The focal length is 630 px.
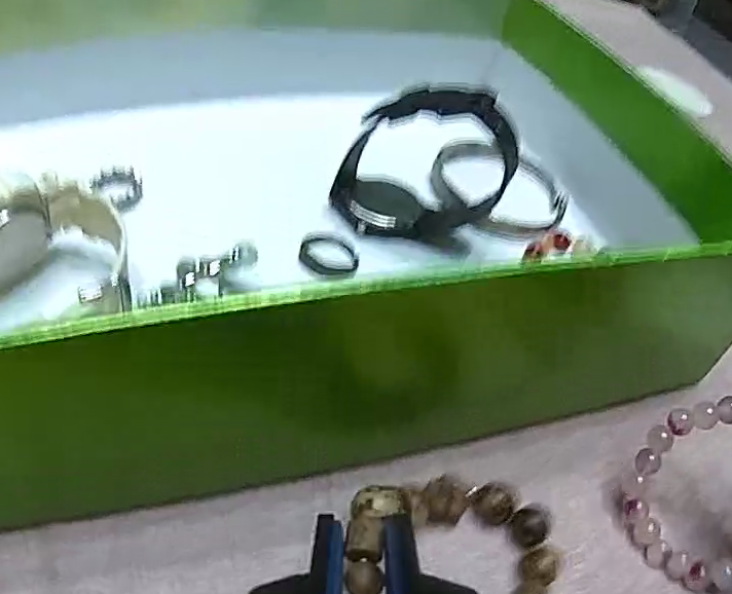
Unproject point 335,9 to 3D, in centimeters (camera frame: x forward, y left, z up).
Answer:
(27.6, 1.4, 13.6)

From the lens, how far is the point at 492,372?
0.153 meters

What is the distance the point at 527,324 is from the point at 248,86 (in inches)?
8.13

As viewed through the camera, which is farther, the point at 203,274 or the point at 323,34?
the point at 323,34

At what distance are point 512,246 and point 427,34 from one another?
5.01 inches

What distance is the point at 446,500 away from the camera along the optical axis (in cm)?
16.2

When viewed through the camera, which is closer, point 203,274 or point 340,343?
point 340,343

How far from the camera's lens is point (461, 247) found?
24.2 cm

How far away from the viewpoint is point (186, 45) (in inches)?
10.38

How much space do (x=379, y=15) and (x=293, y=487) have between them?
225 millimetres

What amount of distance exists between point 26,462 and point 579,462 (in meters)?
0.154

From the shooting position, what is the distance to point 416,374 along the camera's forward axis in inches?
5.62

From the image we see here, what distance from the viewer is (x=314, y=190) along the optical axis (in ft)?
0.827

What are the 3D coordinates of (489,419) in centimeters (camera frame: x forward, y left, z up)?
(17.3, -3.5, -3.4)

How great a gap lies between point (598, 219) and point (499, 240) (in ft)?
0.171

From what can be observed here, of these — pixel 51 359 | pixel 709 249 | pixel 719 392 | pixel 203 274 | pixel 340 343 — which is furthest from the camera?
pixel 719 392

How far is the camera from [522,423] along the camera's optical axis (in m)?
0.184

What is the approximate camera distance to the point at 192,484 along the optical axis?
14.7 cm

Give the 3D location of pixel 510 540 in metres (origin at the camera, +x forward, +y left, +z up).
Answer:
(0.162, -0.040, -0.066)

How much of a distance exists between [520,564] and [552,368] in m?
0.054

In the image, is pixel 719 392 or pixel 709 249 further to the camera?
pixel 719 392

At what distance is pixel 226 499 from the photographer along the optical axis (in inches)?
6.16

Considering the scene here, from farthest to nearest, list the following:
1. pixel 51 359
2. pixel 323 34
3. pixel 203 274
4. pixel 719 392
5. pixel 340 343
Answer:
pixel 323 34, pixel 719 392, pixel 203 274, pixel 340 343, pixel 51 359
